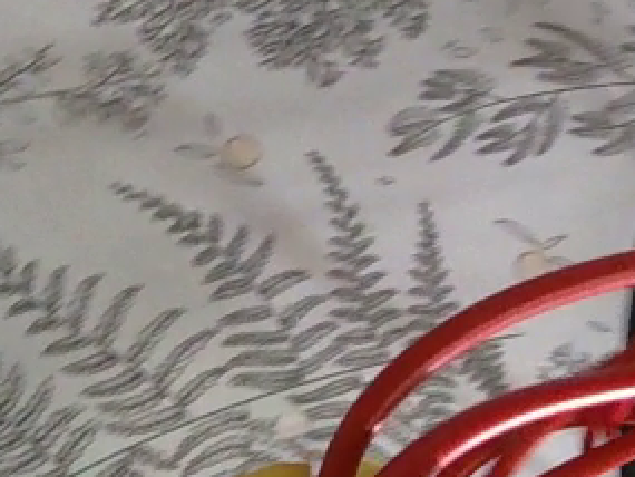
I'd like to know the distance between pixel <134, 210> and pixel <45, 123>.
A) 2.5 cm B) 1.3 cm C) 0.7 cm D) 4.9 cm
A) 2.5 cm
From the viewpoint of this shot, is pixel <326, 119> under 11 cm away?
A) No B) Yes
A) No
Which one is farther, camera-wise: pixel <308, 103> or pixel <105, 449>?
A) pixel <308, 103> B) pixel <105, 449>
A) pixel <308, 103>
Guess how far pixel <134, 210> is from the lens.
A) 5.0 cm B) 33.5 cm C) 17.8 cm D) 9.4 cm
C) 17.8 cm
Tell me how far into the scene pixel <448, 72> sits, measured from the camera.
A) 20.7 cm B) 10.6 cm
A) 20.7 cm
